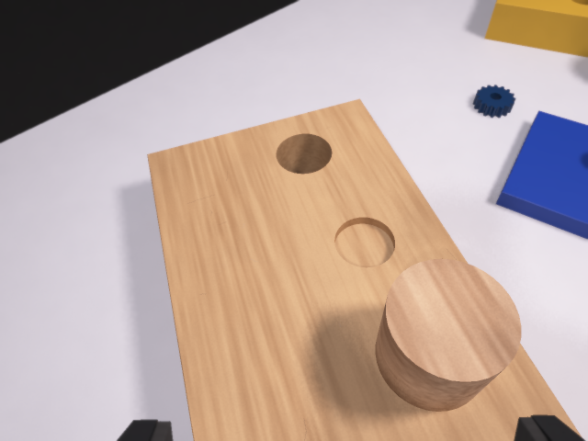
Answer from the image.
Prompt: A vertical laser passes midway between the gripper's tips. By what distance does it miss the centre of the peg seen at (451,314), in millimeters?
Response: 61

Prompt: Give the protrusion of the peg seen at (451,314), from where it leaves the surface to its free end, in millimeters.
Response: 40

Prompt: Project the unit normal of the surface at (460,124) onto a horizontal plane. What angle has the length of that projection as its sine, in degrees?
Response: 0

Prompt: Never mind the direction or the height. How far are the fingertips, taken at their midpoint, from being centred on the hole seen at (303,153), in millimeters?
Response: 164

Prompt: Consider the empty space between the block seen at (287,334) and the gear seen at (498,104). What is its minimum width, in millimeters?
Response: 94

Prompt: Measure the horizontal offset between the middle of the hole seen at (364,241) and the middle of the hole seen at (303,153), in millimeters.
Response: 69

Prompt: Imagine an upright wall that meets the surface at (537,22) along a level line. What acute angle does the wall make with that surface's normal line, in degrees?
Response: 90

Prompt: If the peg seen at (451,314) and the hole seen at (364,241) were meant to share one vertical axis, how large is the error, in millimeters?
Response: 60

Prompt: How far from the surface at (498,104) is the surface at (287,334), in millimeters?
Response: 233

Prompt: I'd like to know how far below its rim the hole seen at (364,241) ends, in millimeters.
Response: 6

